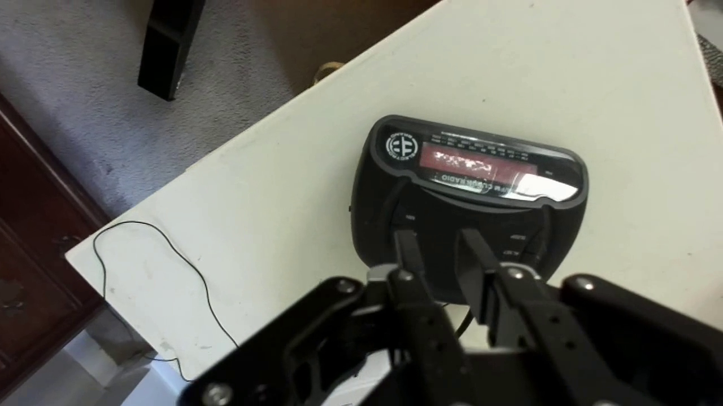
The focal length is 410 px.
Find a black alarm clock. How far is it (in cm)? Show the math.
Pixel: (450, 178)
Endpoints: (352, 193), (574, 239)
Size in the image = √((574 − 352)² + (239 − 193)²) = 227 px
Real size ≈ 13.3 cm
Depth = focal length × real size ÷ size in the image = 410 × 13.3 ÷ 227 = 24.0 cm
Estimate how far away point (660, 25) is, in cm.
23.0
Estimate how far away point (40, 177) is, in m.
0.943
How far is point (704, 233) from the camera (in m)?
0.281
